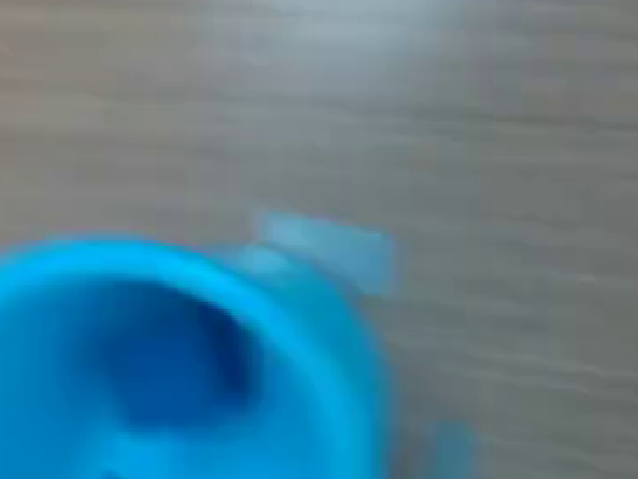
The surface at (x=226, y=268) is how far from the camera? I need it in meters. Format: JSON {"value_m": 0.192}
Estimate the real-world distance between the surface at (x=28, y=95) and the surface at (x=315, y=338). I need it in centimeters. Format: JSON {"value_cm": 12.3}
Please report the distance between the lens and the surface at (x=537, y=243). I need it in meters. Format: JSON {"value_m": 0.251}
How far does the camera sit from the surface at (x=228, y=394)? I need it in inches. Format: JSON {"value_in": 10.4}
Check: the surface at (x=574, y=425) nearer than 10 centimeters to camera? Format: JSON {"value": false}
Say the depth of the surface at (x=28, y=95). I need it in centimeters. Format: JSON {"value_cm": 27.4}
